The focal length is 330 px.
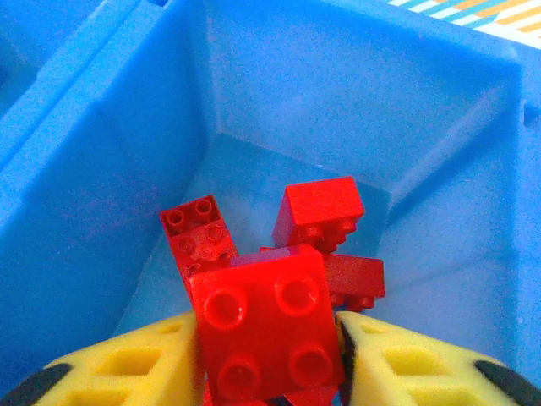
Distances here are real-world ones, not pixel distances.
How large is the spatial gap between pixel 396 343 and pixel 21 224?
4.08 inches

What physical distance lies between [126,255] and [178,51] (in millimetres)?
99

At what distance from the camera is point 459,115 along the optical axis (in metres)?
0.150

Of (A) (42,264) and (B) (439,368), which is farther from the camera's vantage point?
(A) (42,264)

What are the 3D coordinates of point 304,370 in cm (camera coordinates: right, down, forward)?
(0.9, 3.9, 7.7)

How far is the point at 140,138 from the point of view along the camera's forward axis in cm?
14.0

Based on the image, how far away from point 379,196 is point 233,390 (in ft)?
0.553

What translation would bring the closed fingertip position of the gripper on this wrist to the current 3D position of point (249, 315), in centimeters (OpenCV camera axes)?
(-0.5, -0.9, -1.5)

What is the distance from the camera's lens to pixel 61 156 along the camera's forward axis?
0.330 feet

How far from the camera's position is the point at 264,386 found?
0.078 m

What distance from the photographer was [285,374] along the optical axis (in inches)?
3.07

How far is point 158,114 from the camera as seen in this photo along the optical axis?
147 millimetres

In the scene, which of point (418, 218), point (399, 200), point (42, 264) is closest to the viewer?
point (42, 264)

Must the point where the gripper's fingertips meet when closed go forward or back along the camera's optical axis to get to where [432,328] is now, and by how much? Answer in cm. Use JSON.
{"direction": "forward", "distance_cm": 4.0}

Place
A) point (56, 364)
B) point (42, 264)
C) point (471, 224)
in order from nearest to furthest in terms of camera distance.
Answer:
point (56, 364), point (42, 264), point (471, 224)

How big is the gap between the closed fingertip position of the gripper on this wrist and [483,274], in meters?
0.079

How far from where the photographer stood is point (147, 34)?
12.0 cm

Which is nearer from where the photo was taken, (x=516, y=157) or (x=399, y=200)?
(x=516, y=157)

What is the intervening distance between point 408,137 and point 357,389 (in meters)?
0.139

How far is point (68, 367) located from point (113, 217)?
0.087m

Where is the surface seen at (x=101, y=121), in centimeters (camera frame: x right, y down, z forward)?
(-5.6, -2.8, 11.2)

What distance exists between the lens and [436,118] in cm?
15.7

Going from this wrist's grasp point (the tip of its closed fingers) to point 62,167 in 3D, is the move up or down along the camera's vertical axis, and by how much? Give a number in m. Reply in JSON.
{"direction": "up", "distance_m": 0.046}

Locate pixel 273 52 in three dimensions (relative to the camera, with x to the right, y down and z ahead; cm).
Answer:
(0.3, -7.3, 15.9)

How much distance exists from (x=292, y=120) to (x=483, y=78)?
95mm

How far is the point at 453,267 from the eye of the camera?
0.134m
